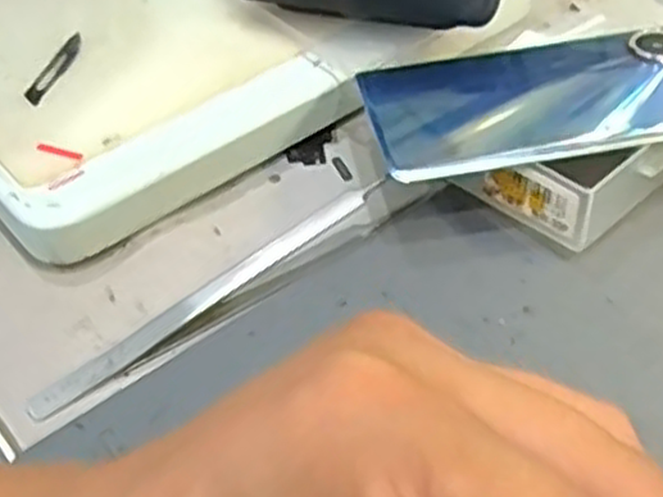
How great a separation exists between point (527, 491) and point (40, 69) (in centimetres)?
28.4

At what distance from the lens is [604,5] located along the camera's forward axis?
0.413m

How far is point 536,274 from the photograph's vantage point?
0.960ft

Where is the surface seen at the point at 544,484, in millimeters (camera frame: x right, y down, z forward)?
(30, 34, 120)

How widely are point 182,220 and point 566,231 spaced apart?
0.138 meters

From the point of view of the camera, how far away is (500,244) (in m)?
0.303

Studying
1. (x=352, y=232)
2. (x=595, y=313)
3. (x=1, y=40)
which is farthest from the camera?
(x=1, y=40)

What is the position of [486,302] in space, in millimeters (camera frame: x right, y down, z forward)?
(51, 18, 281)

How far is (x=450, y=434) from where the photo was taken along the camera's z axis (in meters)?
0.122

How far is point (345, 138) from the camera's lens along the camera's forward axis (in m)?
0.352

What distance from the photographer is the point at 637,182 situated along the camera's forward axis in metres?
0.292

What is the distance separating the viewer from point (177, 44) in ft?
1.159

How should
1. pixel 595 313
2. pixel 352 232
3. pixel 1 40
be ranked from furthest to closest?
pixel 1 40 → pixel 352 232 → pixel 595 313

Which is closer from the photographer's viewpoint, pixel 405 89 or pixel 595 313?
pixel 595 313

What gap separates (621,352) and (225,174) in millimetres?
157

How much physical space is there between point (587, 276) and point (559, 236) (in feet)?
0.055

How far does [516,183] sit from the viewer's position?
297 millimetres

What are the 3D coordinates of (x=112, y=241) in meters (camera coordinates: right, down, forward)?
(-0.078, -0.002, 0.306)

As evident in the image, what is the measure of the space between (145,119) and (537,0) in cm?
20.6

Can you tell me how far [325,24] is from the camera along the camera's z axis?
365 mm

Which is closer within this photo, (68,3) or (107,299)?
(107,299)

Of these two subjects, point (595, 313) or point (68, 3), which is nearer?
point (595, 313)

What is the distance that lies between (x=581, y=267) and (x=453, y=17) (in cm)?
11.4
